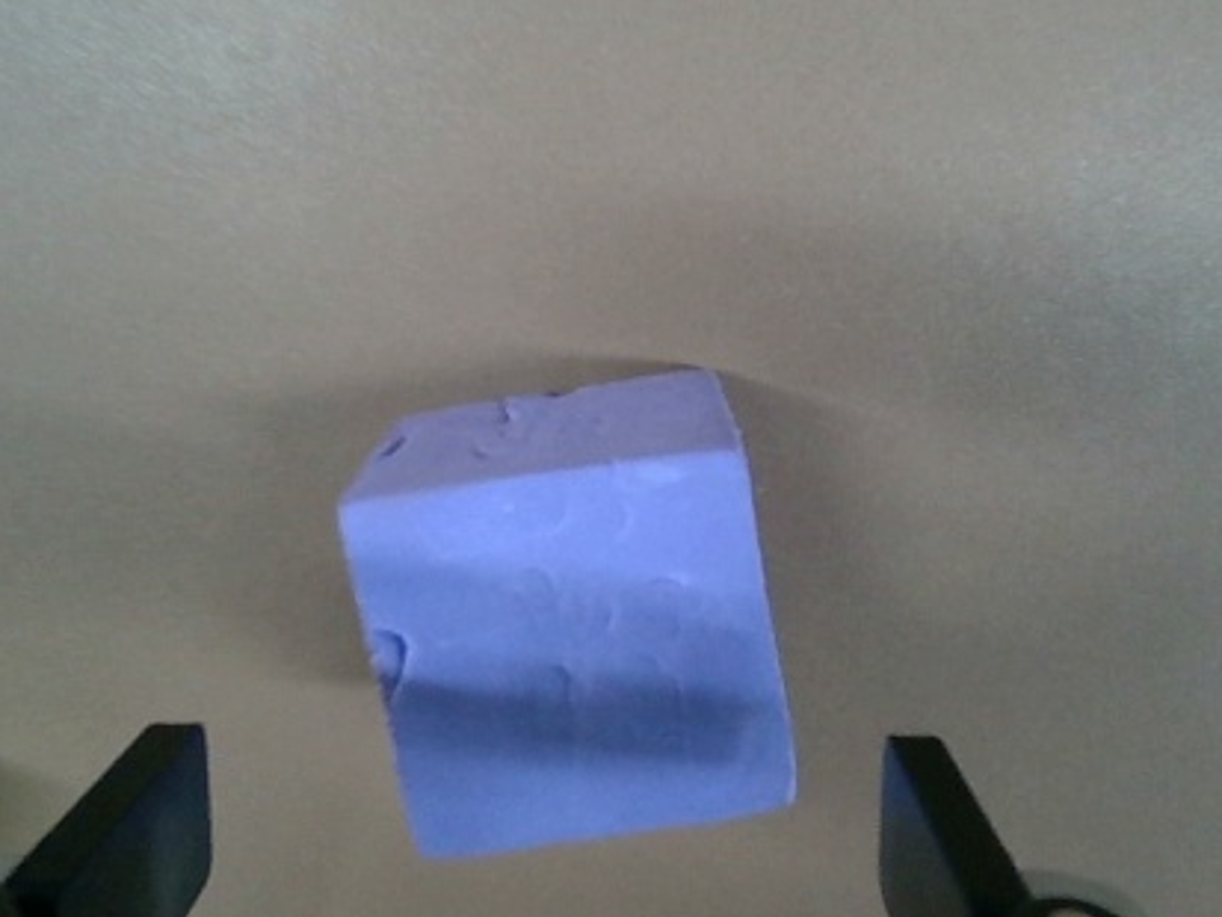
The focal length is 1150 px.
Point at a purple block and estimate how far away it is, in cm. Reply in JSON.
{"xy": [554, 551], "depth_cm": 16.8}
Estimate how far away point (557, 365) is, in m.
0.22
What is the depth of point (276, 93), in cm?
21.1
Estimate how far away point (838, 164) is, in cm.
21.5
